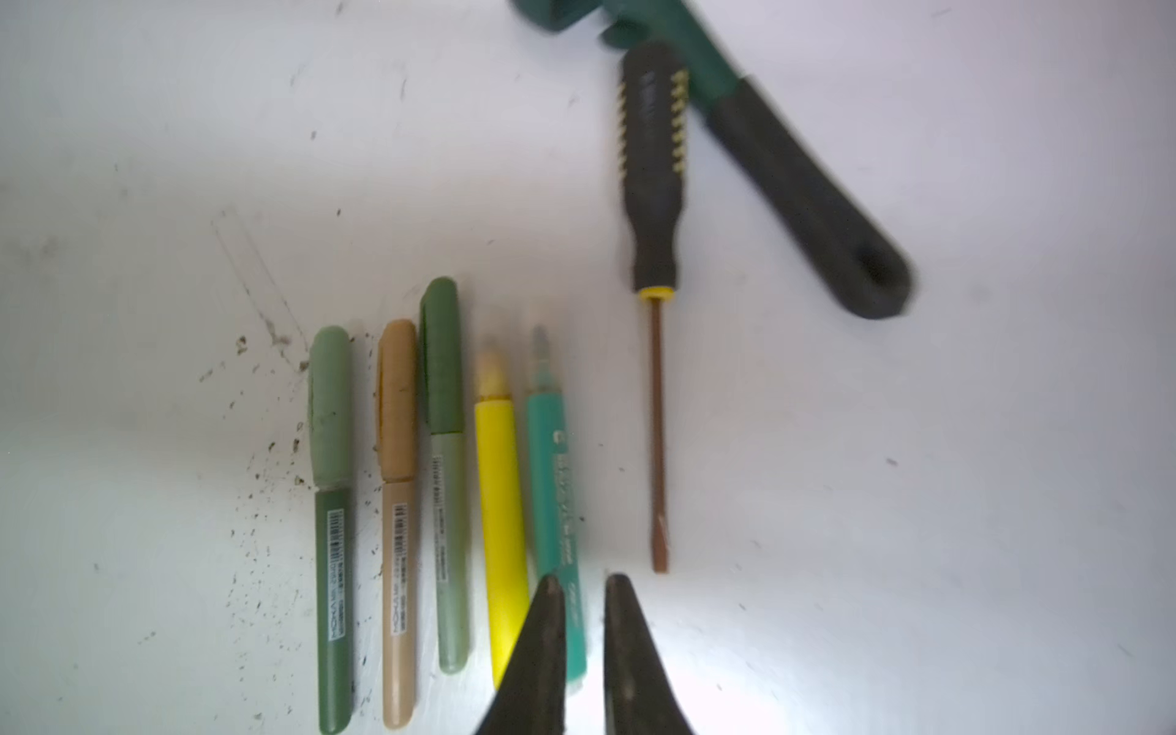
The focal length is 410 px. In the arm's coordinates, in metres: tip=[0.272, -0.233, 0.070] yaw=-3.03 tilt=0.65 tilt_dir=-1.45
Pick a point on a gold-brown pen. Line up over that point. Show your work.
Gold-brown pen: at (400, 605)
Spot straight below the gripper: (585, 542)
Offset right in the image ≈ -0.066 m
Offset up in the image ≈ -0.019 m
Image right, in the arm's axes = (cos(yaw), sin(yaw)) = (cos(-3.03), sin(-3.03)) = (-0.994, -0.111)
Image up, in the arm's axes = (-sin(yaw), cos(yaw)) = (0.111, -0.994)
Move = offset right × image right + offset up × image up = -0.066 × (-0.994, -0.111) + (-0.019) × (0.111, -0.994) = (0.063, 0.026) m
Goal = tip + move = (0.272, -0.233) + (0.063, 0.026) = (0.335, -0.207) m
Distance to move = √(0.063² + 0.026²) = 0.068 m
Lined up to begin with (within 0.02 m)? 0.068 ≥ 0.02, so no
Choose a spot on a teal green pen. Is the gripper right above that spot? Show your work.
Teal green pen: at (550, 482)
Spot straight below the gripper: (585, 542)
Offset right in the image ≈ -0.013 m
Offset up in the image ≈ 0.022 m
Image right, in the arm's axes = (cos(yaw), sin(yaw)) = (cos(-3.03), sin(-3.03)) = (-0.994, -0.111)
Image up, in the arm's axes = (-sin(yaw), cos(yaw)) = (0.111, -0.994)
Move = offset right × image right + offset up × image up = -0.013 × (-0.994, -0.111) + 0.022 × (0.111, -0.994) = (0.015, -0.020) m
Goal = tip + move = (0.272, -0.233) + (0.015, -0.020) = (0.287, -0.253) m
Distance to move = √(0.015² + (-0.020)²) = 0.025 m
Lined up (within 0.02 m)? 0.025 ≥ 0.02, so no
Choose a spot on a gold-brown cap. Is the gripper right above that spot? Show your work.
Gold-brown cap: at (400, 394)
Spot straight below the gripper: (585, 542)
Offset right in the image ≈ -0.071 m
Offset up in the image ≈ 0.053 m
Image right, in the arm's axes = (cos(yaw), sin(yaw)) = (cos(-3.03), sin(-3.03)) = (-0.994, -0.111)
Image up, in the arm's axes = (-sin(yaw), cos(yaw)) = (0.111, -0.994)
Move = offset right × image right + offset up × image up = -0.071 × (-0.994, -0.111) + 0.053 × (0.111, -0.994) = (0.076, -0.045) m
Goal = tip + move = (0.272, -0.233) + (0.076, -0.045) = (0.348, -0.278) m
Distance to move = √(0.076² + (-0.045)²) = 0.088 m
Lined up (within 0.02 m)? 0.088 ≥ 0.02, so no
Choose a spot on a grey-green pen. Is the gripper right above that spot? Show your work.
Grey-green pen: at (451, 554)
Spot straight below the gripper: (585, 542)
Offset right in the image ≈ -0.048 m
Offset up in the image ≈ -0.002 m
Image right, in the arm's axes = (cos(yaw), sin(yaw)) = (cos(-3.03), sin(-3.03)) = (-0.994, -0.111)
Image up, in the arm's axes = (-sin(yaw), cos(yaw)) = (0.111, -0.994)
Move = offset right × image right + offset up × image up = -0.048 × (-0.994, -0.111) + (-0.002) × (0.111, -0.994) = (0.047, 0.007) m
Goal = tip + move = (0.272, -0.233) + (0.047, 0.007) = (0.319, -0.226) m
Distance to move = √(0.047² + 0.007²) = 0.048 m
Lined up (within 0.02 m)? 0.048 ≥ 0.02, so no
